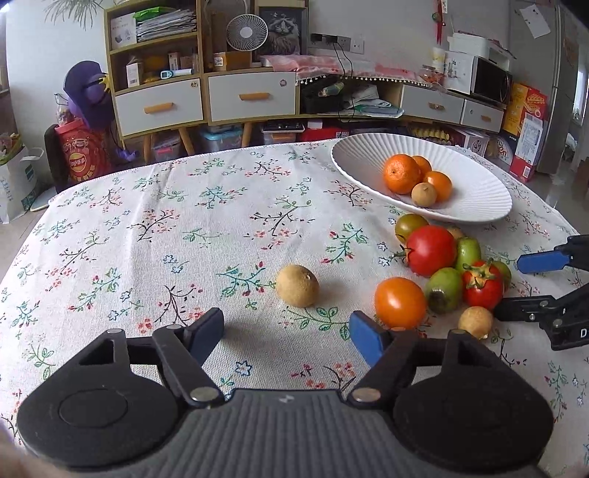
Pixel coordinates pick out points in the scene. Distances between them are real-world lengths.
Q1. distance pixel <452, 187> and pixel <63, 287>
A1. Approximately 0.420 m

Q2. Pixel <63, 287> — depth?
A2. Approximately 0.174 m

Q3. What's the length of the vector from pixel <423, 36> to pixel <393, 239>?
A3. Approximately 1.724 m

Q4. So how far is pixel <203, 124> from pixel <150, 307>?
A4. Approximately 1.137 m

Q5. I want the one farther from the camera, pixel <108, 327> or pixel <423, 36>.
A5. Pixel <423, 36>

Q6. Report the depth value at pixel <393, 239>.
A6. Approximately 0.224 m

